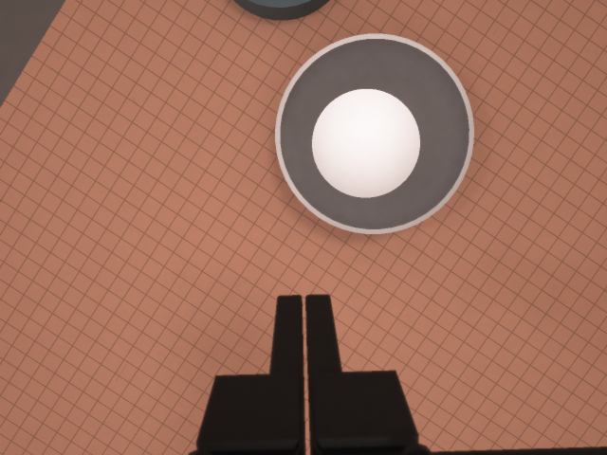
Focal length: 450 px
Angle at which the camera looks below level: 87°
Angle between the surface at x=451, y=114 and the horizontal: 69°
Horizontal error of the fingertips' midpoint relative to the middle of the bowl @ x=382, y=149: 9 centimetres
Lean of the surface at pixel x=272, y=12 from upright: 0°
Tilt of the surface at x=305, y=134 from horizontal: 48°
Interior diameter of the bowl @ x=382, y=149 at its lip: 13 centimetres
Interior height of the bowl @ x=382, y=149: 5 centimetres
